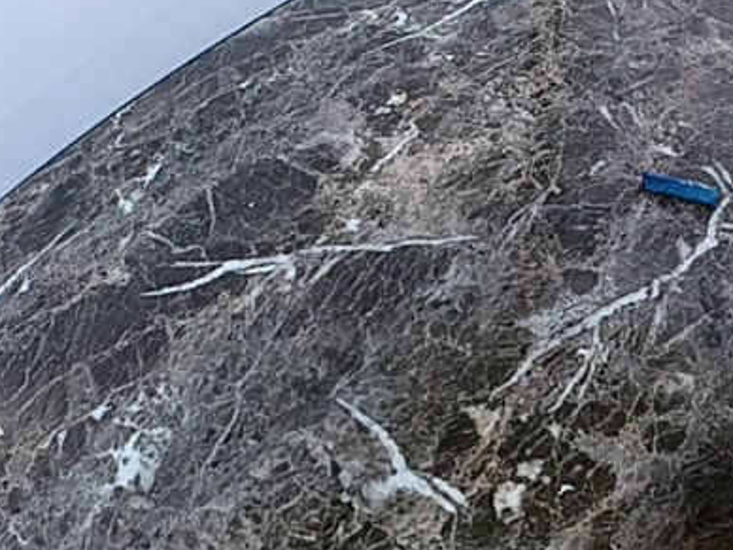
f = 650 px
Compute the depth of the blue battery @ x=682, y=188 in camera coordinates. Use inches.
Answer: Approx. 12.5 in.
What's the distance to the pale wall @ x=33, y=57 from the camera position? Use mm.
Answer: Approx. 402 mm.
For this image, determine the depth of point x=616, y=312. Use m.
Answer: Approx. 0.279 m.
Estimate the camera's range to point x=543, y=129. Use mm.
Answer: Approx. 363 mm.
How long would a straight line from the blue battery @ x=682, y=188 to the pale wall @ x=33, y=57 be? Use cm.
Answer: Approx. 42.4 cm.
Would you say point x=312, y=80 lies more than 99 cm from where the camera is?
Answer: No.
